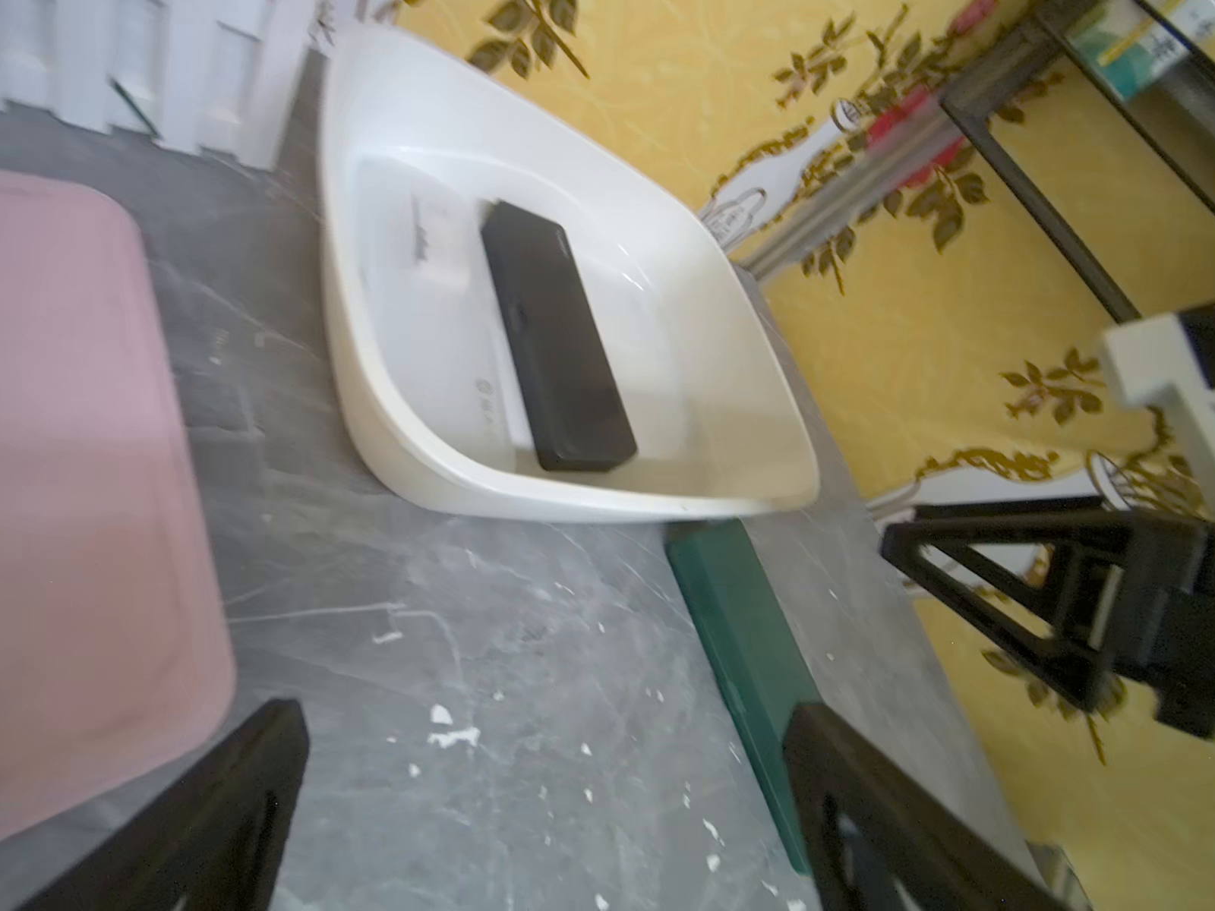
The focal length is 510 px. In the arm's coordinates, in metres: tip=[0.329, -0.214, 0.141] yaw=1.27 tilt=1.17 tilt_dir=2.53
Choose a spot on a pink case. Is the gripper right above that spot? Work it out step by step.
Pink case: pixel (18, 656)
Where the gripper would land: (320, 772)
Error right in the image ≈ -0.092 m
Error up in the image ≈ 0.021 m
Image right, in the arm's axes = (cos(yaw), sin(yaw)) = (cos(1.27), sin(1.27)) = (0.296, 0.955)
Image up, in the arm's axes = (-sin(yaw), cos(yaw)) = (-0.955, 0.296)
Move = error right × image right + error up × image up = -0.092 × (0.296, 0.955) + 0.021 × (-0.955, 0.296) = (-0.047, -0.082) m
New position = tip + move = (0.329, -0.214) + (-0.047, -0.082) = (0.282, -0.296) m
Distance to move = √((-0.047)² + (-0.082)²) = 0.095 m
Lined up (within 0.02 m)? 0.095 ≥ 0.02, so no
